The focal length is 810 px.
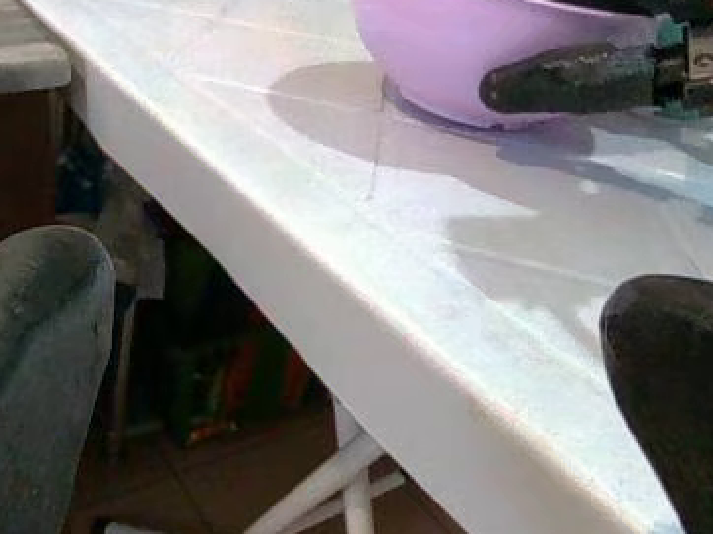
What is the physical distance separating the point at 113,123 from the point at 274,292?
0.494 ft

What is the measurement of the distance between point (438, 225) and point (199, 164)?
0.100m

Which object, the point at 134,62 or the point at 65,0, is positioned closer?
the point at 134,62

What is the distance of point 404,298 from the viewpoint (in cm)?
23.9

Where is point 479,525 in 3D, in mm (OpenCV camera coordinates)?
(32, 69, 217)

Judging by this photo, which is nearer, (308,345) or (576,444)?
(576,444)

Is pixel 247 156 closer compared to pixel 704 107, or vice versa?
pixel 704 107

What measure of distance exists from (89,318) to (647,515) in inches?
5.40

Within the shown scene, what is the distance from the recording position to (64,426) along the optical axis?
82 mm

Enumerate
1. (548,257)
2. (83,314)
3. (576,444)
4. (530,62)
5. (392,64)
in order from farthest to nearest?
(392,64) > (530,62) > (548,257) > (576,444) > (83,314)

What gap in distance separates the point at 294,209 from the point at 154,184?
0.102 meters

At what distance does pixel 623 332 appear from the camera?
0.335ft

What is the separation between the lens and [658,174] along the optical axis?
350mm

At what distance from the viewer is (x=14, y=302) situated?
75mm

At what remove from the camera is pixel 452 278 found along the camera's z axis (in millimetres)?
253

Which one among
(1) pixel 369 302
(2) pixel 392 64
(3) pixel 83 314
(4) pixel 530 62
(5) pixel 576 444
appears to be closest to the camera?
(3) pixel 83 314

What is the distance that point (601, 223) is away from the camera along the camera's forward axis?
299 mm

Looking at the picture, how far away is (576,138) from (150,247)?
24.22 inches

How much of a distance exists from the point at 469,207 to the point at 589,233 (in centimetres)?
4.4

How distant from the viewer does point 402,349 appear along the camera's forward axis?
231mm

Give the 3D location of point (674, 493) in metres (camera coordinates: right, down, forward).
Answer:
(0.034, 0.024, 0.089)

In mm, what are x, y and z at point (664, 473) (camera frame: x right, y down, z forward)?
(34, 23, 91)

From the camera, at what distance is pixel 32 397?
0.234 ft
